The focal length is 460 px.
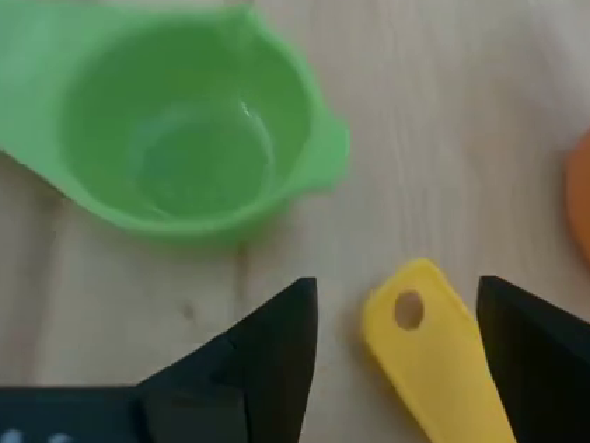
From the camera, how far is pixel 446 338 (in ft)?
0.389

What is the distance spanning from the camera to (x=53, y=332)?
0.115 meters

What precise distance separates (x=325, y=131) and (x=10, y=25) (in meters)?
0.079

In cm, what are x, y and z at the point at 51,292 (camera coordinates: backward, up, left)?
(-11.8, -1.7, 5.8)

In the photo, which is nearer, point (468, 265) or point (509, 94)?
point (468, 265)

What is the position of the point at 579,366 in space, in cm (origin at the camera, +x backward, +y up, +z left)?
(-6.1, -2.1, -4.1)

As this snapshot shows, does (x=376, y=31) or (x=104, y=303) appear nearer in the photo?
(x=104, y=303)

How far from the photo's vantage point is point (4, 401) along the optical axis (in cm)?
3.9

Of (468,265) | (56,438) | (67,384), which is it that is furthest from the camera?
(468,265)

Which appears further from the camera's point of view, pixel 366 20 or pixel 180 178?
pixel 366 20

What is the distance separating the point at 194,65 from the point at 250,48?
1.6 centimetres

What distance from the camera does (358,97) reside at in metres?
0.152

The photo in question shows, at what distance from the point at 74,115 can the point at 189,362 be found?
0.069 metres

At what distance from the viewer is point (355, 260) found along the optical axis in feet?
0.432

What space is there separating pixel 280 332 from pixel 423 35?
136 mm

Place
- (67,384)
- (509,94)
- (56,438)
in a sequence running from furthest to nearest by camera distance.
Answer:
(509,94)
(67,384)
(56,438)

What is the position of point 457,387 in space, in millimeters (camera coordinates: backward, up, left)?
(-117, -44, -43)

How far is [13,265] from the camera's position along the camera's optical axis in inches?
4.69

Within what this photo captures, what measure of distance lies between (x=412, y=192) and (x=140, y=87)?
83mm

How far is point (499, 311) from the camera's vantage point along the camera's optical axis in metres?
0.087

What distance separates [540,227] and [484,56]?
71 millimetres

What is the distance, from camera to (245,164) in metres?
0.128

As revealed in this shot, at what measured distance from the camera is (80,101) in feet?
0.361
